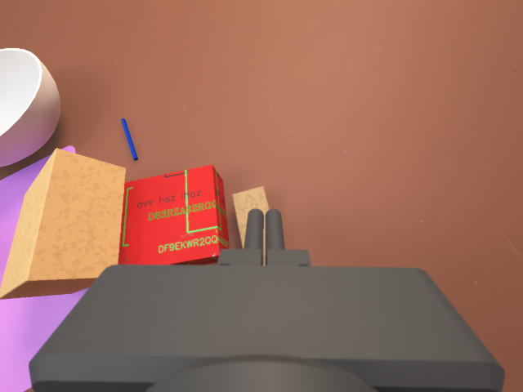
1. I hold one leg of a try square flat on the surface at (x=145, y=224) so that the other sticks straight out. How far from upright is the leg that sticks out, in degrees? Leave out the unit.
0
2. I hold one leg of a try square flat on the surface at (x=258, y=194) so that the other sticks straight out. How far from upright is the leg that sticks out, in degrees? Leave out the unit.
0
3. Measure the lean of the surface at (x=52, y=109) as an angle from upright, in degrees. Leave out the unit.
27
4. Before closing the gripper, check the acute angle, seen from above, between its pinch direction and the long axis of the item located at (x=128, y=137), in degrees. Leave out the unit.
62
